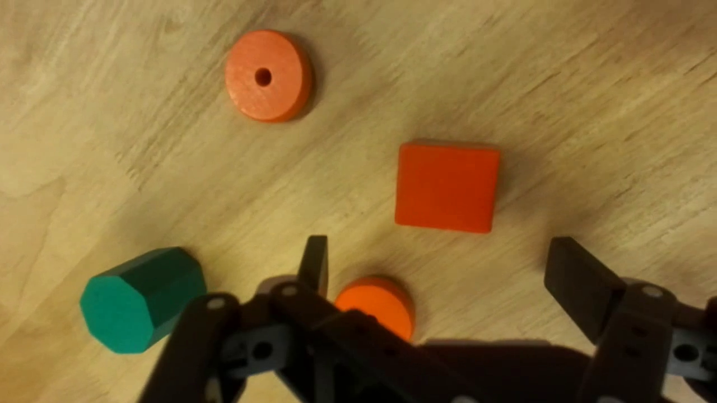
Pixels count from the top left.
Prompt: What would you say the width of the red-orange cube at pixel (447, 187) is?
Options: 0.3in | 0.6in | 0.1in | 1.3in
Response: 1.3in

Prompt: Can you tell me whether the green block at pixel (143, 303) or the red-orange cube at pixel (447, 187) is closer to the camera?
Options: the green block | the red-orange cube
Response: the red-orange cube

